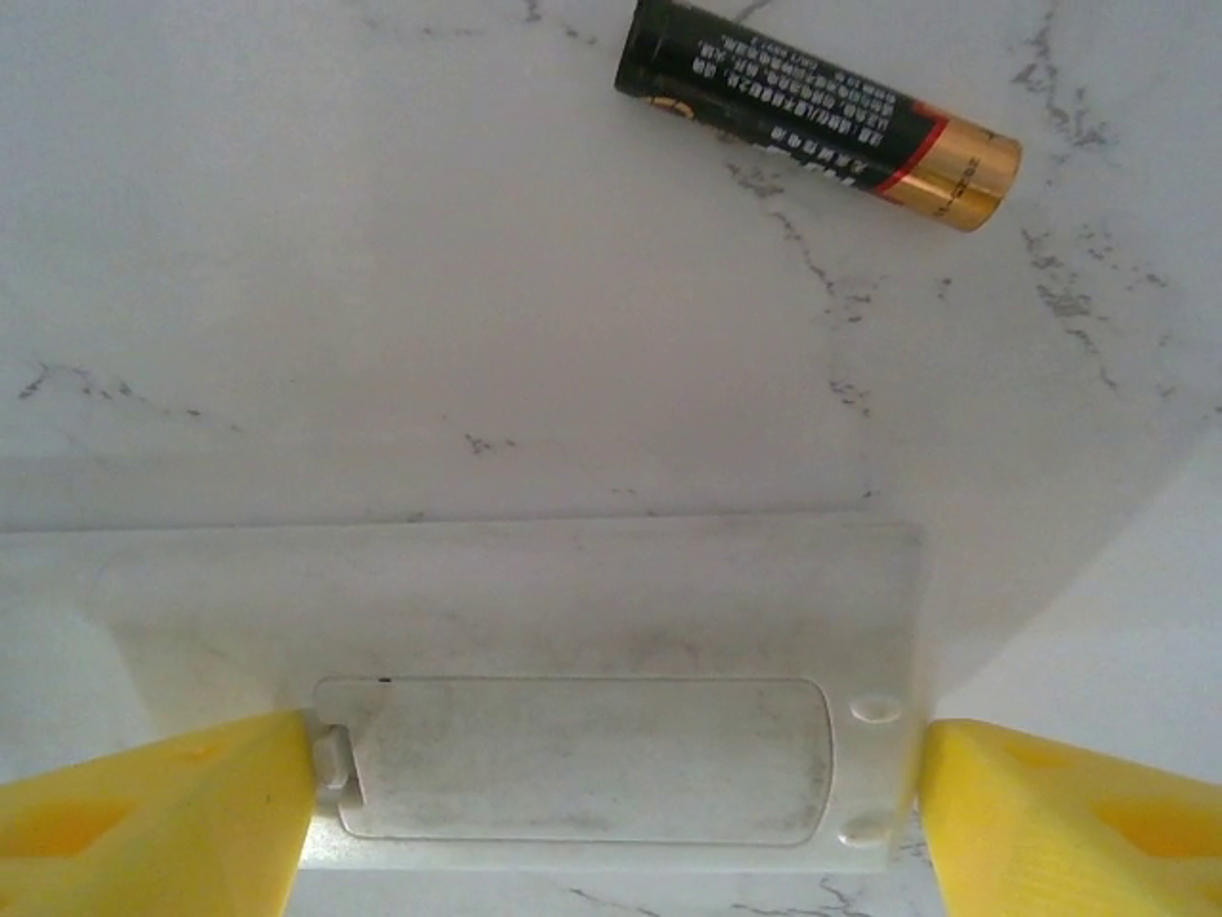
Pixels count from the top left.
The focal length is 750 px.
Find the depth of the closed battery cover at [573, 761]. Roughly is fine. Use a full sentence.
The estimated depth of the closed battery cover at [573, 761] from the camera is 9 cm.
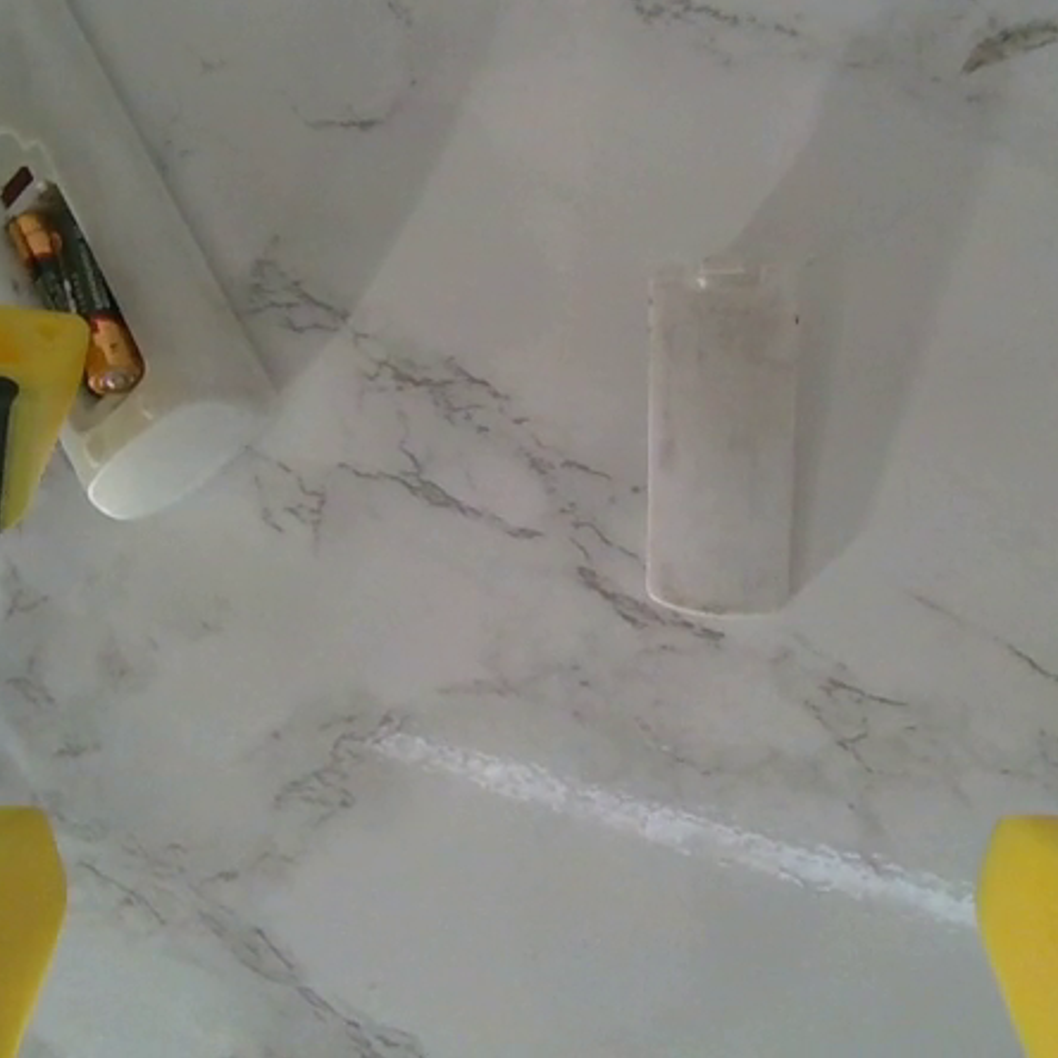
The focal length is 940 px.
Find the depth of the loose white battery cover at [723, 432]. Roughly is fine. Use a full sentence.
The estimated depth of the loose white battery cover at [723, 432] from the camera is 16 cm.
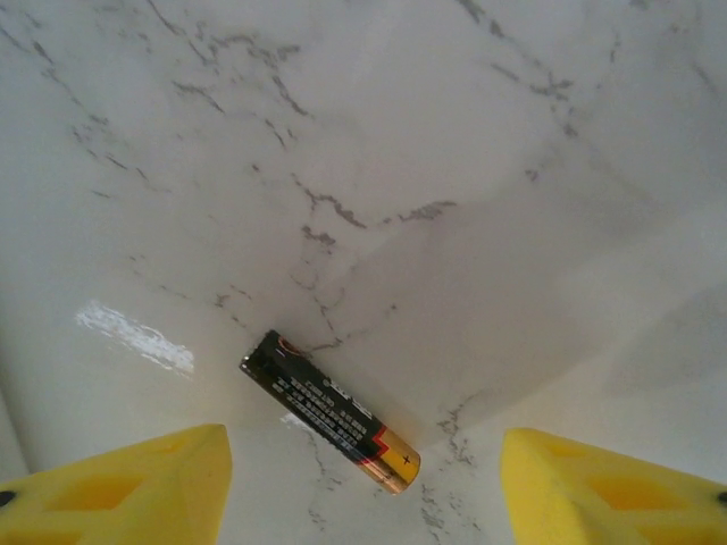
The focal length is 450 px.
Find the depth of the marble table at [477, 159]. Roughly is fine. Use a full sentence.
The estimated depth of the marble table at [477, 159] from the camera is 8 cm.
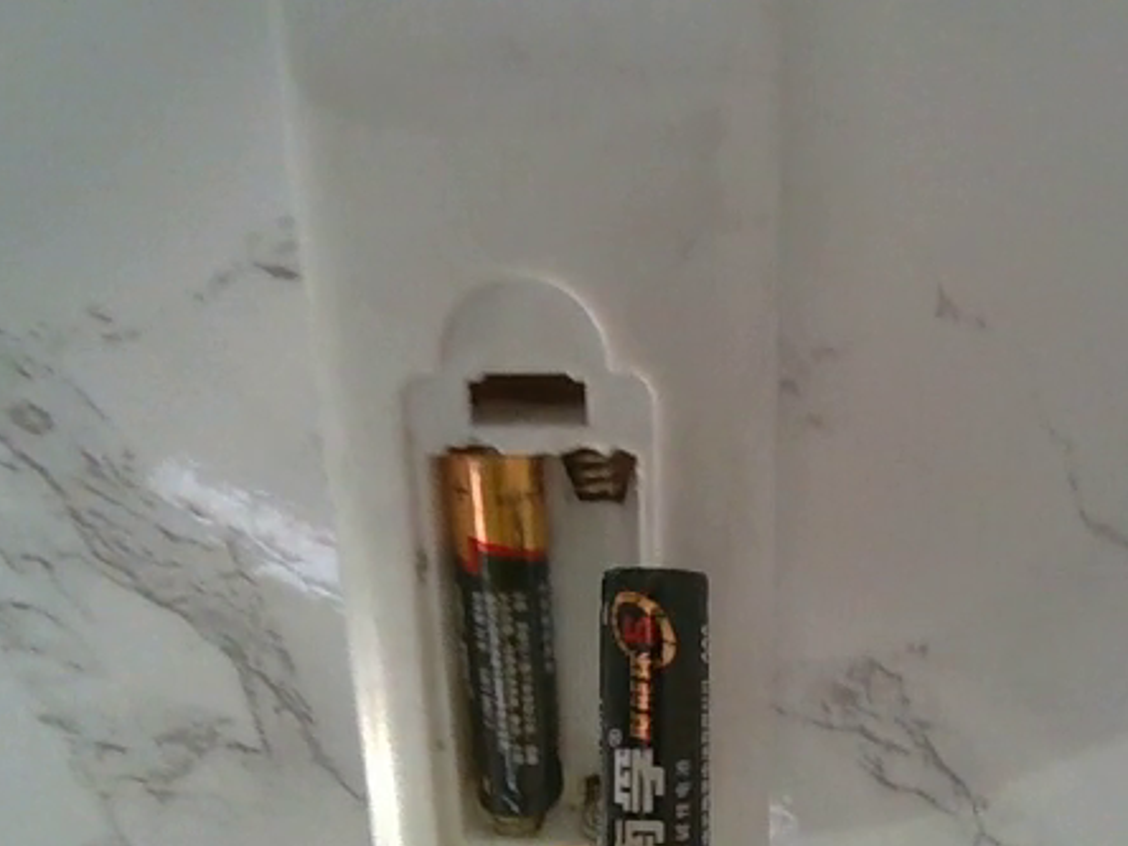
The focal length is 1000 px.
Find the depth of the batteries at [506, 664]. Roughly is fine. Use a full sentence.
The estimated depth of the batteries at [506, 664] from the camera is 11 cm.
